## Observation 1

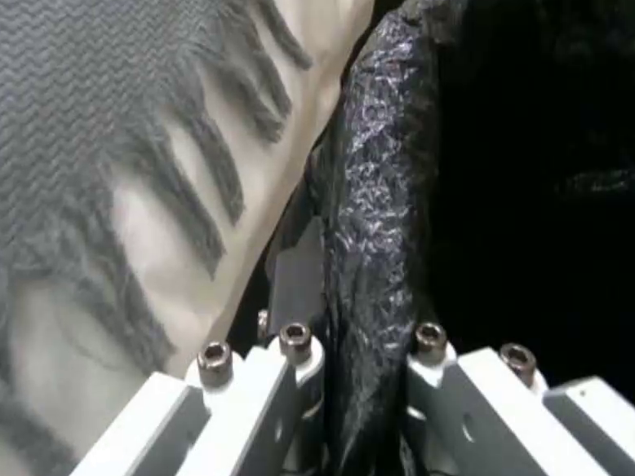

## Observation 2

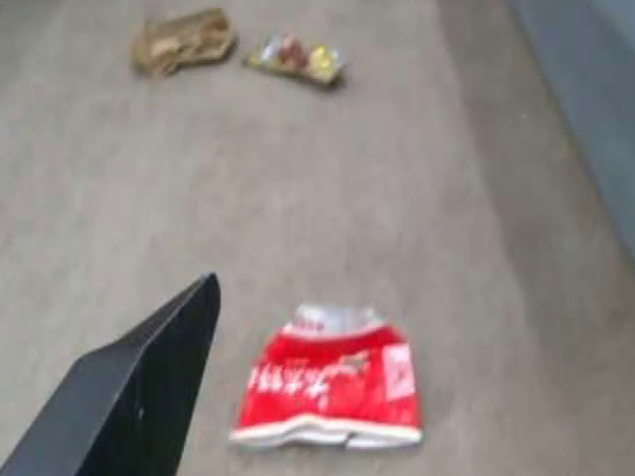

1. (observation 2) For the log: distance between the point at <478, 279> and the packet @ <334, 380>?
7.0 in.
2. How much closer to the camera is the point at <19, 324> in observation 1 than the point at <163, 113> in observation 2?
29.1 in.
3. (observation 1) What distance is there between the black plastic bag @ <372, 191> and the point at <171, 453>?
2.6 in.
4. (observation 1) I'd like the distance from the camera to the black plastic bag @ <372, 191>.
4.2 in.
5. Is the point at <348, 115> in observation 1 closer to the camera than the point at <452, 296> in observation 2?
Yes.
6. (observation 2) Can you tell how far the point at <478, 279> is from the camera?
23.7 in.
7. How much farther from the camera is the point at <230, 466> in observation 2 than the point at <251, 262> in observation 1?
7.1 in.
